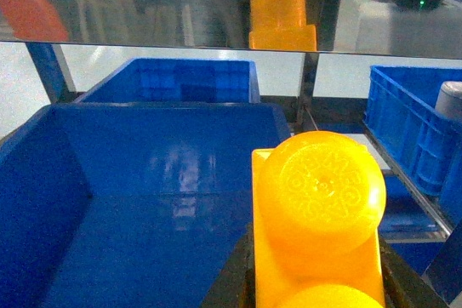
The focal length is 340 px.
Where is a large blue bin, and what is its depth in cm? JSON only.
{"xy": [145, 80], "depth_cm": 93.7}
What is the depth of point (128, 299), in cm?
44.1
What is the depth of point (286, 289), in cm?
7.2
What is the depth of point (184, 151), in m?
0.577
